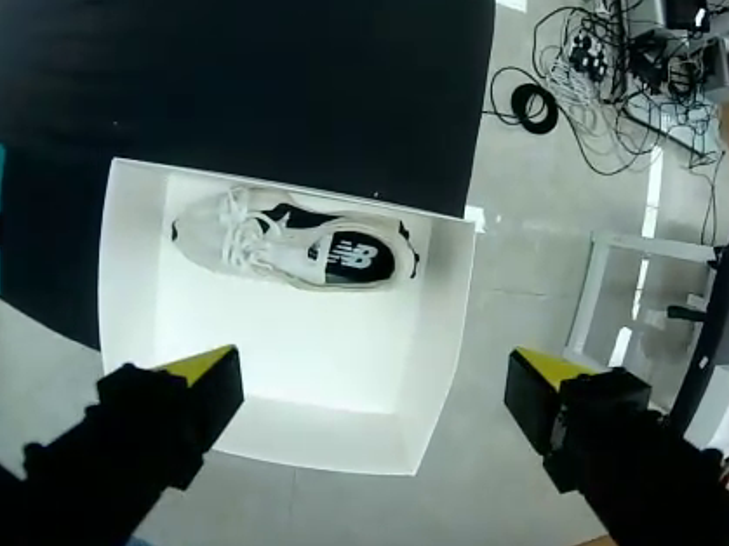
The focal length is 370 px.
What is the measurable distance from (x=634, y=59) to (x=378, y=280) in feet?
5.17

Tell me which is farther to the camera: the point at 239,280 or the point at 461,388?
the point at 461,388

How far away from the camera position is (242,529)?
1505 millimetres

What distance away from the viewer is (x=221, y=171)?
1.448ft

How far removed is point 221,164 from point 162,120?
11.5 centimetres

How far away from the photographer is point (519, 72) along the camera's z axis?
3.787 ft

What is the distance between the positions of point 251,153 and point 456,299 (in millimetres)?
309

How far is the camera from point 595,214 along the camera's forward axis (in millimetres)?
1292

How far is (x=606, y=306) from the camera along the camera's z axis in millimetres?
1371

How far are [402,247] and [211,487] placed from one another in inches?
66.72

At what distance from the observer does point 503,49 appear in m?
1.13

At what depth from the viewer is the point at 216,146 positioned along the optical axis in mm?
434

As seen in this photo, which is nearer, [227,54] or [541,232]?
[227,54]

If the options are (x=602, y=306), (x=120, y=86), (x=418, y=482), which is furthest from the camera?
(x=418, y=482)

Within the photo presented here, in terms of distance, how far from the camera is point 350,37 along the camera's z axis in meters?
0.42

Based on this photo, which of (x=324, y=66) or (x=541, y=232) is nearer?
(x=324, y=66)

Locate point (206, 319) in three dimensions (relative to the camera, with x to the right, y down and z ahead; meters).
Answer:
(-0.218, 0.068, 0.474)

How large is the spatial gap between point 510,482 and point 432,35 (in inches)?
74.96

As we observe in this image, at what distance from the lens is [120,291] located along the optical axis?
0.36 meters

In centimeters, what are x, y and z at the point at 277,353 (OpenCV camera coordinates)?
(-11.9, 11.3, 49.0)

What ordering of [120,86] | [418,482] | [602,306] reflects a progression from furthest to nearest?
[418,482]
[602,306]
[120,86]

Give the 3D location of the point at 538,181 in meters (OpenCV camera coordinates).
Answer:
(0.661, -0.331, 1.248)

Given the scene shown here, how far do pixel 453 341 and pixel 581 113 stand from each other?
4.426ft
